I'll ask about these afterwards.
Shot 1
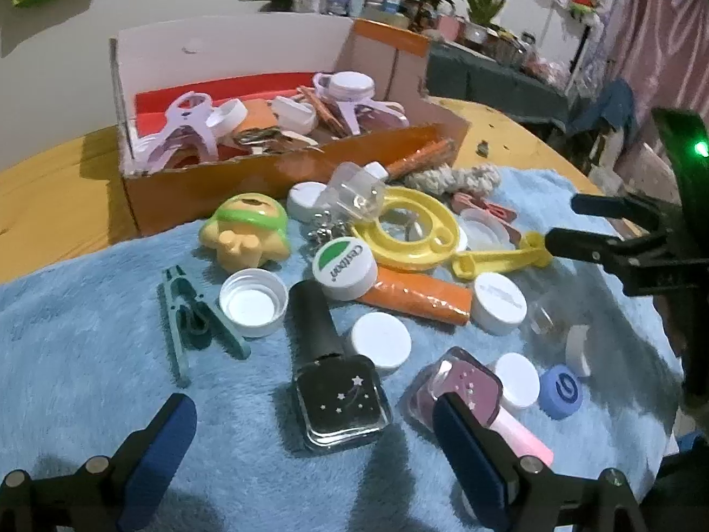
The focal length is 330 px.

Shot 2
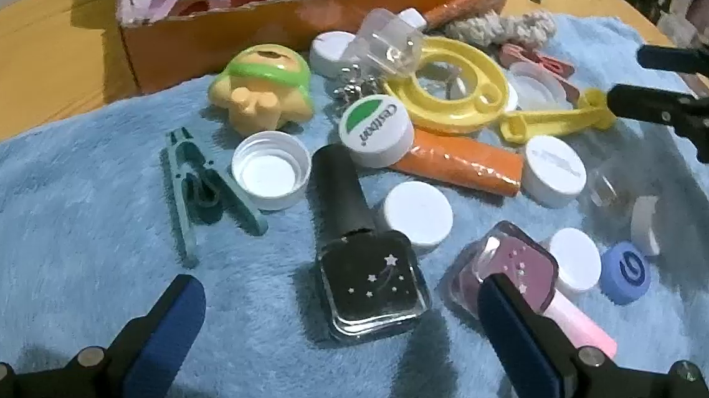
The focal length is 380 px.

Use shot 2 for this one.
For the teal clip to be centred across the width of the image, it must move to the right.
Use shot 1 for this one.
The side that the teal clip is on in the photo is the left.
